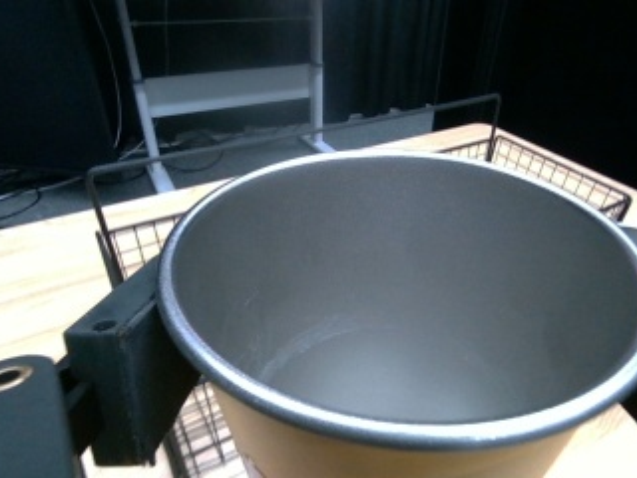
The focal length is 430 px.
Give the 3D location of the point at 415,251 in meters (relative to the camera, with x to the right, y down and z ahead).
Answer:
(0.027, 0.004, 0.117)

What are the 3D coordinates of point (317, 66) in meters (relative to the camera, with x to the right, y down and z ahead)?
(-0.001, -0.730, 1.835)

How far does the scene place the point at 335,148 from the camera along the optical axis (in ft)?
6.851

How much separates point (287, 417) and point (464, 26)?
1585mm

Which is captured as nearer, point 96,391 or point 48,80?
point 96,391

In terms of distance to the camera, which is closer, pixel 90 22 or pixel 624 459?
pixel 624 459

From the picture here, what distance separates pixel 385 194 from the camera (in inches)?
4.40

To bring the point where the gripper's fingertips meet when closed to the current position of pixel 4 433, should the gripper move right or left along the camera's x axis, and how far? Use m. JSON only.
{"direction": "left", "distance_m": 0.054}

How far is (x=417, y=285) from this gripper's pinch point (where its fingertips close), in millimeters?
14

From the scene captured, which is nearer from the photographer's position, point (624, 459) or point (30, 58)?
point (624, 459)

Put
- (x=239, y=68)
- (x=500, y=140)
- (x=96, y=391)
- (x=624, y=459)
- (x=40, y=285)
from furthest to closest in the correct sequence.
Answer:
(x=239, y=68) → (x=500, y=140) → (x=40, y=285) → (x=624, y=459) → (x=96, y=391)

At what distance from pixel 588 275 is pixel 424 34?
8.783 ft

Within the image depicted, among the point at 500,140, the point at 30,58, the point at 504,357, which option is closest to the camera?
the point at 504,357

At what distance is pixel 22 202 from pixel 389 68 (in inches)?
74.07

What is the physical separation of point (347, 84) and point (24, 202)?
5.317 ft

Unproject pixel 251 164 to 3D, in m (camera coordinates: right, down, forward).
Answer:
(-0.289, -0.328, 1.926)

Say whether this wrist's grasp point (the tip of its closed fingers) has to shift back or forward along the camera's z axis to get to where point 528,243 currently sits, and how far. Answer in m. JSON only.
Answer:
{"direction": "back", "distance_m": 0.018}

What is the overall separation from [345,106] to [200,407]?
238.2cm

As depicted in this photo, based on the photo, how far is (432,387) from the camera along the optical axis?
0.117 metres

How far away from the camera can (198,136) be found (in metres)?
2.136

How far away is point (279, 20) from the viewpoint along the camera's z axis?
1.964m

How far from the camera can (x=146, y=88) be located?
5.402ft

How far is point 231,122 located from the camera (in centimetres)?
221.4

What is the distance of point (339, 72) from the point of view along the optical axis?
2.347 metres

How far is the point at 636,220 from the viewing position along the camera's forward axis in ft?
1.461

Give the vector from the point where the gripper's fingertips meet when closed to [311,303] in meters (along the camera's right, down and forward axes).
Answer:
(-0.019, 0.010, 0.004)

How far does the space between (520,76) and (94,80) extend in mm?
1378
